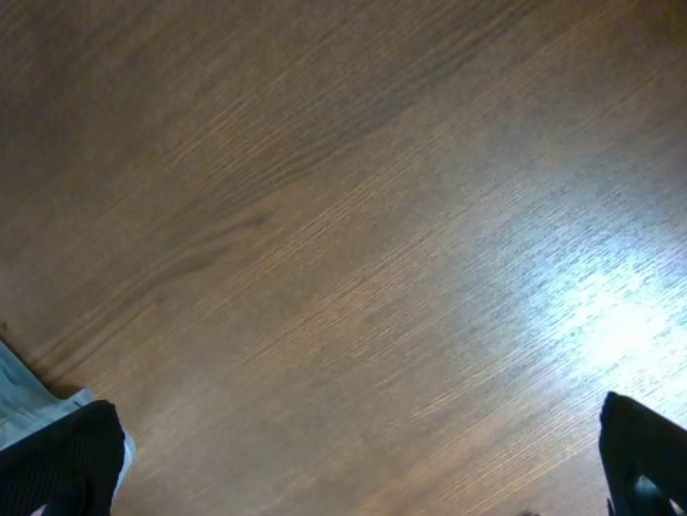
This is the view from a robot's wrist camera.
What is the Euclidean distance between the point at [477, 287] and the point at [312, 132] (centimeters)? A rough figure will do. approx. 16 centimeters
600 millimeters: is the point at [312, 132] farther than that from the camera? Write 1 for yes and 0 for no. 0
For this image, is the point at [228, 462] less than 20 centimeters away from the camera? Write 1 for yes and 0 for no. 0
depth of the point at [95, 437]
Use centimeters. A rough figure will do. approx. 9 centimeters
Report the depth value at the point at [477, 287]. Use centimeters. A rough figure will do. approx. 33 centimeters
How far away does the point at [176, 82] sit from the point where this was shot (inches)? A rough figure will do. approx. 12 inches
